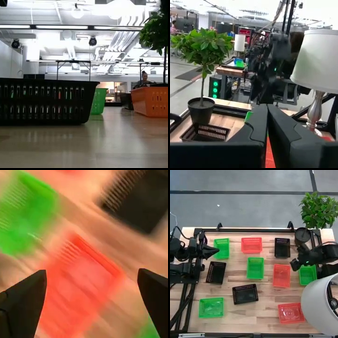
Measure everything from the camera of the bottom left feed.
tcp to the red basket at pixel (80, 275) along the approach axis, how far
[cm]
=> 18.2cm.
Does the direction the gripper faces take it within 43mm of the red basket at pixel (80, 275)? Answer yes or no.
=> No.
